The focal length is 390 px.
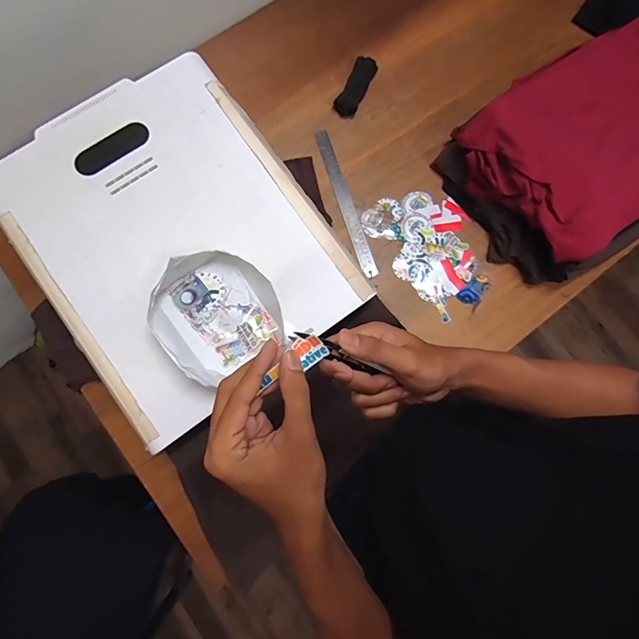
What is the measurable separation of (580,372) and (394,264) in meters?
0.431

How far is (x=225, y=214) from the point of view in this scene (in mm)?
585

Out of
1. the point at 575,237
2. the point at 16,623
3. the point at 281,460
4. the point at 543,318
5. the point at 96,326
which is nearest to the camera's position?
the point at 281,460

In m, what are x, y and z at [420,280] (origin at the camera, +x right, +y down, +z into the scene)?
(0.197, -0.076, 0.760)

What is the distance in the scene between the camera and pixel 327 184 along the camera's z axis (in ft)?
2.575

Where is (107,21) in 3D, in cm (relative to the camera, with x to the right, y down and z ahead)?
(-49.7, -69.7, 91.0)

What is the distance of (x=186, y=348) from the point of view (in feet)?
1.769

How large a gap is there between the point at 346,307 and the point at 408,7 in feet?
2.396

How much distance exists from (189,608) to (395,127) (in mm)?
1596

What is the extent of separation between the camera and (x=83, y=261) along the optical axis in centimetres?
56.6

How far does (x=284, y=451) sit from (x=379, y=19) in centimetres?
94.8

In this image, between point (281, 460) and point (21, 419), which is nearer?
point (281, 460)

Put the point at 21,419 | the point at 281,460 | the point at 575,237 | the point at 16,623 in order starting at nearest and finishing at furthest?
the point at 281,460 < the point at 575,237 < the point at 16,623 < the point at 21,419

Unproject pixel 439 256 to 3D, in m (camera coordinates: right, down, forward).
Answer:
(0.235, -0.124, 0.765)

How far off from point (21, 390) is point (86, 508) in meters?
0.721

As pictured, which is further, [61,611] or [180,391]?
[61,611]

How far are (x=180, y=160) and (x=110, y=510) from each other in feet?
3.234

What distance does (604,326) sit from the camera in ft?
5.138

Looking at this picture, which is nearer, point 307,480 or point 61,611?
point 307,480

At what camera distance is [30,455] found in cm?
147.1

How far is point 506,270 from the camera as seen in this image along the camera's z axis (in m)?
0.768

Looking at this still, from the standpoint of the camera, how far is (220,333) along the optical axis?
55.9 centimetres

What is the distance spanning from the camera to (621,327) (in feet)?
5.146
